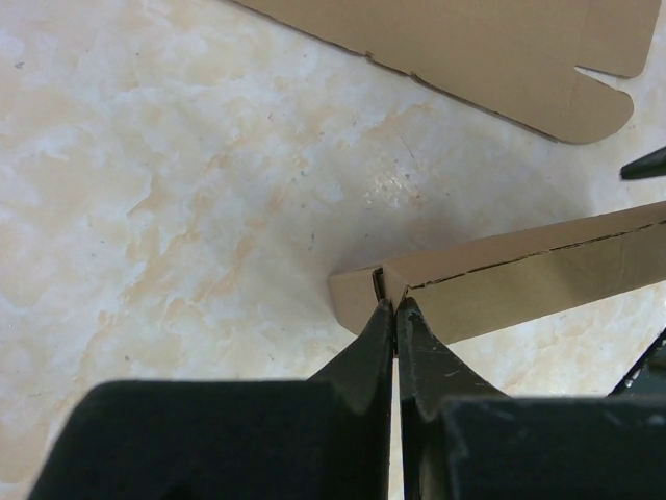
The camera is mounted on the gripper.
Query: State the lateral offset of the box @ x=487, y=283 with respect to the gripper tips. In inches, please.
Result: Roughly 1.2 in to the right for the box @ x=487, y=283.
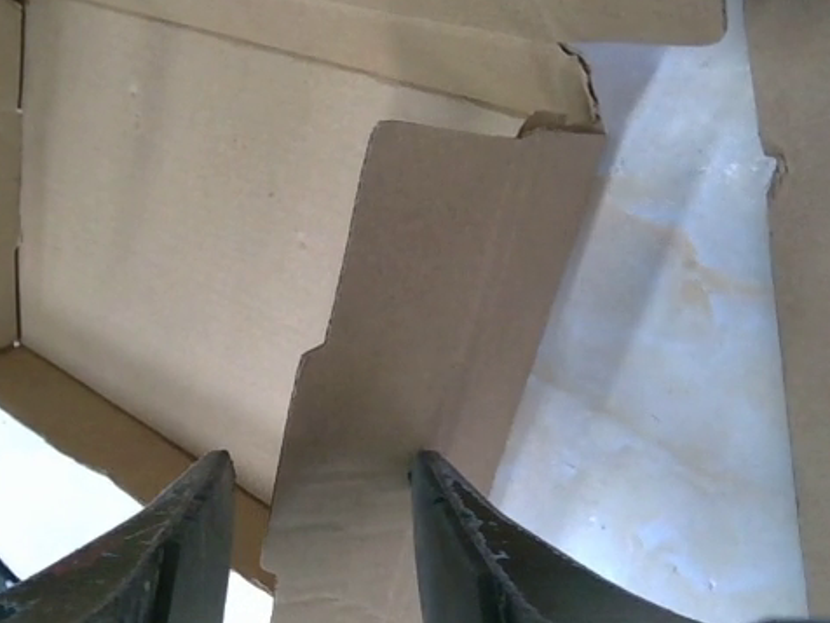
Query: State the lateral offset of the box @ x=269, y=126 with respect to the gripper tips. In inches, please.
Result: Roughly 0.6 in to the left for the box @ x=269, y=126.
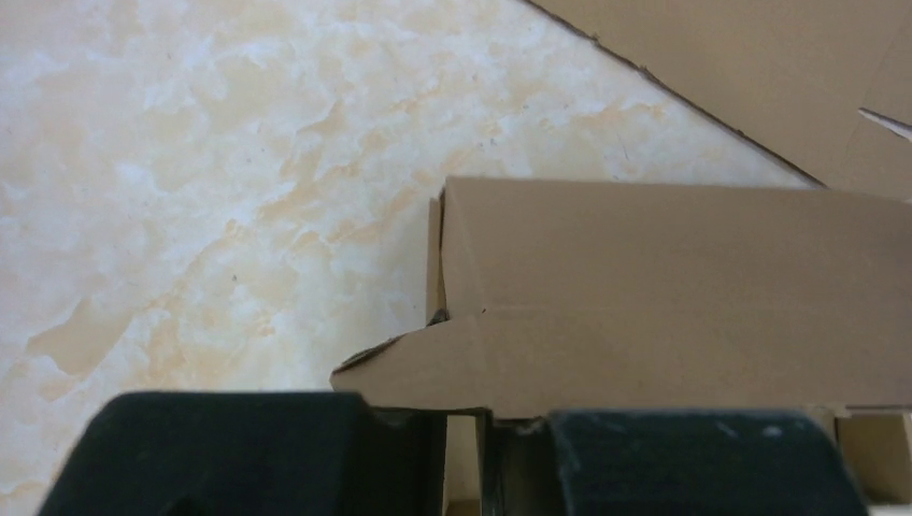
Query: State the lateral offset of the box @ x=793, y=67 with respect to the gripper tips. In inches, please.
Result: Roughly 7.6 in to the right for the box @ x=793, y=67.
